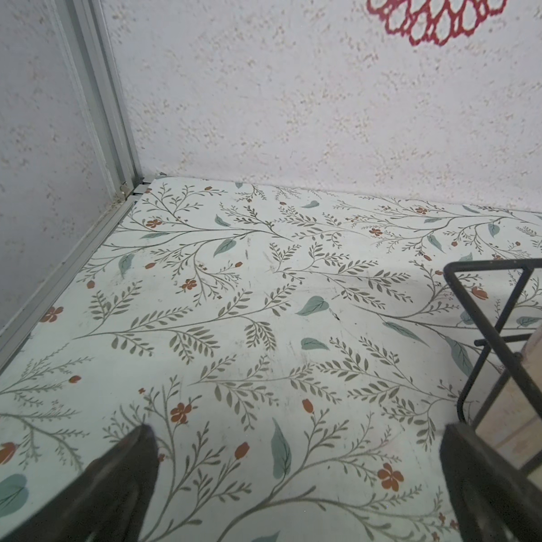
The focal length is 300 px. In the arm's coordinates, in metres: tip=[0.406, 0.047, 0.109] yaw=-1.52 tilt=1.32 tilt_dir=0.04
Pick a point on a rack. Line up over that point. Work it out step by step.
Rack: pixel (539, 401)
Where the gripper would land: (289, 528)
Offset right in the picture ≈ 0.079 m
Offset up in the picture ≈ 0.010 m
Picture right, in the arm's axes = (cos(yaw), sin(yaw)) = (cos(-1.52), sin(-1.52)) = (0.051, -0.999)
Picture up, in the arm's axes = (-sin(yaw), cos(yaw)) = (0.999, 0.051)
Move = offset right × picture right + offset up × picture up = 0.079 × (0.051, -0.999) + 0.010 × (0.999, 0.051) = (0.014, -0.078) m
New position = tip + move = (0.406, 0.047) + (0.014, -0.078) = (0.420, -0.031) m
Distance to move = √(0.014² + (-0.078)²) = 0.079 m
Lined up before moving (within 0.02 m)? 0.079 ≥ 0.02, so no
